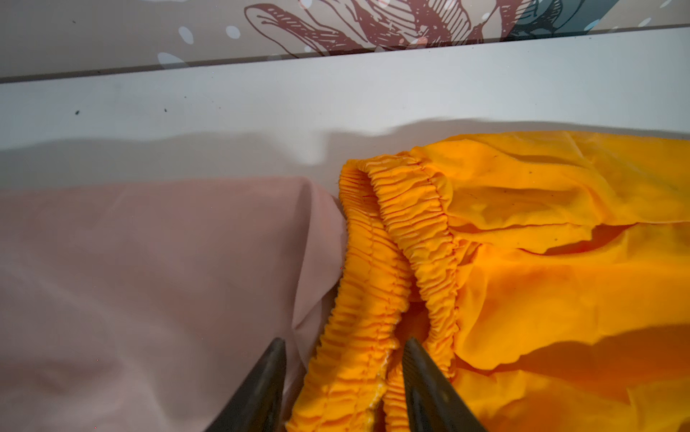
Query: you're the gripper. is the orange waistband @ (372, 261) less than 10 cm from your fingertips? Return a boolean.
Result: True
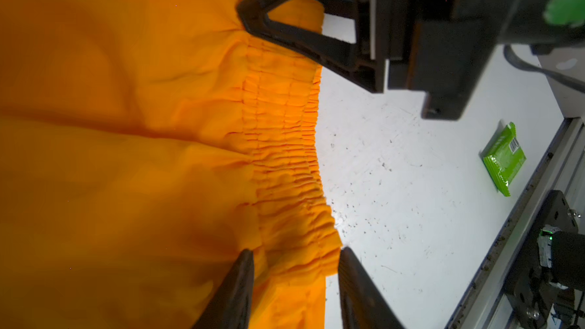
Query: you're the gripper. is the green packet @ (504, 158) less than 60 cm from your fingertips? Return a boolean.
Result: True
